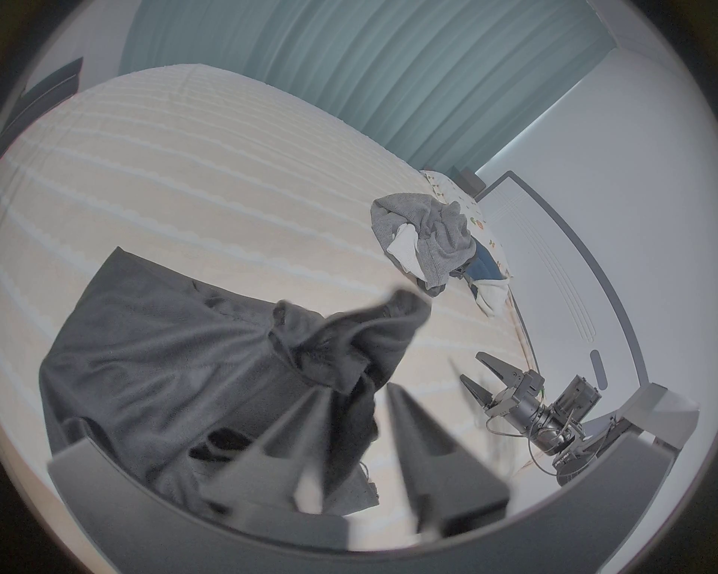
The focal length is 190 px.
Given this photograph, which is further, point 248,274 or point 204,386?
point 248,274

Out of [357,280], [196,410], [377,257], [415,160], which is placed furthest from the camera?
[415,160]

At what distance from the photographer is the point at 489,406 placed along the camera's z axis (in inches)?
10.15

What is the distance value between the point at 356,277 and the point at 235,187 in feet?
0.759

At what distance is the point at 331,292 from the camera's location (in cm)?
25.2

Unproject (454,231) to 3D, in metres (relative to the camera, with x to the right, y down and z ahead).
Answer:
(0.193, -0.111, 0.354)

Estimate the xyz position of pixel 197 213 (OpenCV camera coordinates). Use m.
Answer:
(-0.201, -0.093, 0.191)

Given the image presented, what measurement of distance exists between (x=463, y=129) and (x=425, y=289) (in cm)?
144.0

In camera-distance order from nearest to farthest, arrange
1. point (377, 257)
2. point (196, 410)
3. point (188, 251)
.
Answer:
point (196, 410)
point (188, 251)
point (377, 257)

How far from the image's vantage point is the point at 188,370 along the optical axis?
0.112m

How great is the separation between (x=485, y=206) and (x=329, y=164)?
1.140 m

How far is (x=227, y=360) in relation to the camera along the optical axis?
0.130m

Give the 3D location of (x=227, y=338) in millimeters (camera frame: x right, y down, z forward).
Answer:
(-105, 42, 137)

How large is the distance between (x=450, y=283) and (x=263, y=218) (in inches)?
17.63

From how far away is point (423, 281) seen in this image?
37.7 centimetres

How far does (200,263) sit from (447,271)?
14.70 inches

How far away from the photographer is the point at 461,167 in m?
1.306

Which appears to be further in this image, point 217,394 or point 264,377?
point 264,377

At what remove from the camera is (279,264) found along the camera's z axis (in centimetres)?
22.8

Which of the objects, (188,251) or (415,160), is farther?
(415,160)

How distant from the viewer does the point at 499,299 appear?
0.487 m

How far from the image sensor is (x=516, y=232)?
33.64 inches

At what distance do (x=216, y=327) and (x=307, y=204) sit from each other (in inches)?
9.98
